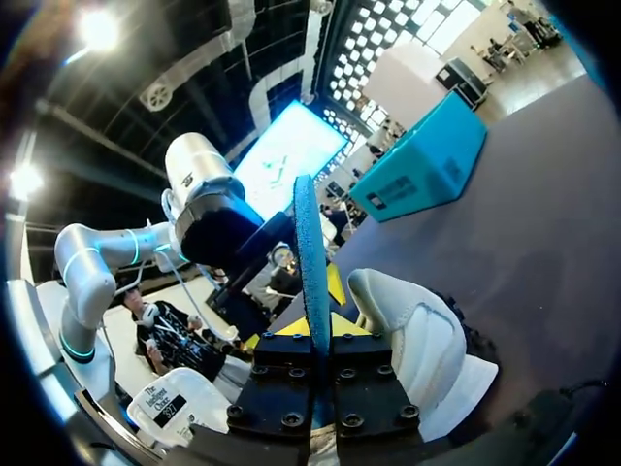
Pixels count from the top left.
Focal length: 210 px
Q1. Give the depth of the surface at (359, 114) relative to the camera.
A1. 6134mm

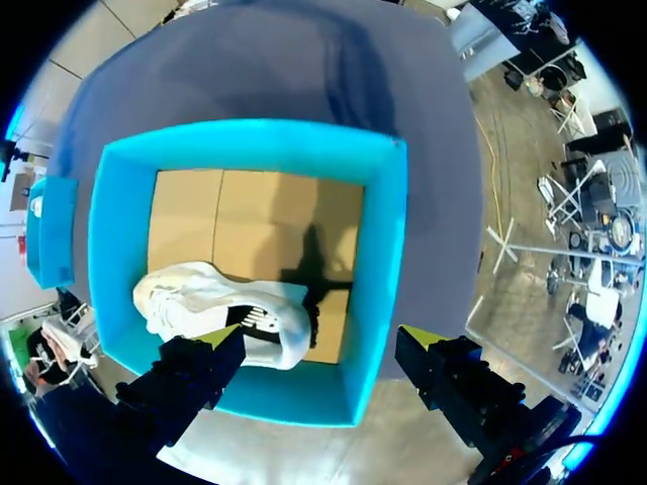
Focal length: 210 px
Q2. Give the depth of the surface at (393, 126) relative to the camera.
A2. 297mm

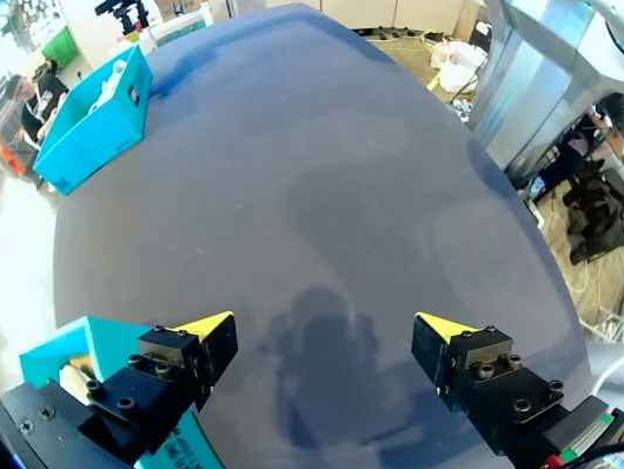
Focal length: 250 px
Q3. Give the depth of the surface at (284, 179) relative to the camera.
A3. 373mm

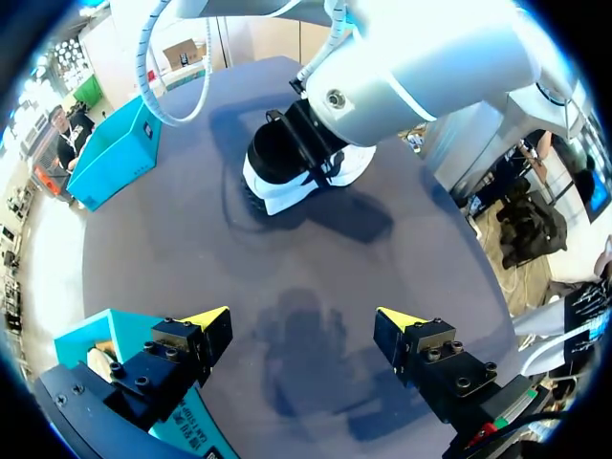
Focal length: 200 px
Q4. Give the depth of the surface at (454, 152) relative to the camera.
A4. 544mm

